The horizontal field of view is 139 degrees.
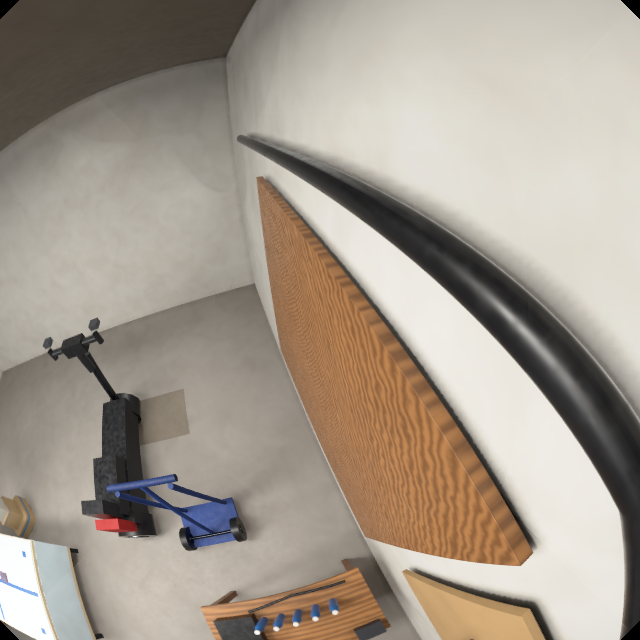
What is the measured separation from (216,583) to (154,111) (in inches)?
203.22

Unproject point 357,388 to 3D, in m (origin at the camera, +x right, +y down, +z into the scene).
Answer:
(0.121, 0.222, 0.831)

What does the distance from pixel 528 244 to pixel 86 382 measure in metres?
4.907

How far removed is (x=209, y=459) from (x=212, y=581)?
55.15 inches

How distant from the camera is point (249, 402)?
2988 millimetres

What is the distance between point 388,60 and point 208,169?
335.8 cm

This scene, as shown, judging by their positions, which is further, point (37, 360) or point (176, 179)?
point (37, 360)

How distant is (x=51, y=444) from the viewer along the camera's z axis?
7.028 feet

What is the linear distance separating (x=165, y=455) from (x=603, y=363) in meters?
3.450

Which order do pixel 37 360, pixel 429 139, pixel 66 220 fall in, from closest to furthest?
pixel 429 139, pixel 66 220, pixel 37 360

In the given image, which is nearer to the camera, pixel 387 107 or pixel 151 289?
pixel 387 107

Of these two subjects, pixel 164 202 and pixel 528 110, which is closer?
pixel 528 110

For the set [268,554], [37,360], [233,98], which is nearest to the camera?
[268,554]

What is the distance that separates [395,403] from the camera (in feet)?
1.971

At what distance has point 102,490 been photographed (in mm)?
1504

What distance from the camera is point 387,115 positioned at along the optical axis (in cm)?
39.2

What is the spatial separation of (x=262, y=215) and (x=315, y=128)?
3.296 ft

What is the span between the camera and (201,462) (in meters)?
2.433

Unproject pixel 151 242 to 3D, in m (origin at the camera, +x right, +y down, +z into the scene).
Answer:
(-2.440, -1.122, 3.185)

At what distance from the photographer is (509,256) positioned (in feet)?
0.933

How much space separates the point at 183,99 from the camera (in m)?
2.068

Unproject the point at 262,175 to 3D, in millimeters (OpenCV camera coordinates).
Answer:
(-388, -976, 1577)

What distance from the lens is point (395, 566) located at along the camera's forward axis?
1200 millimetres
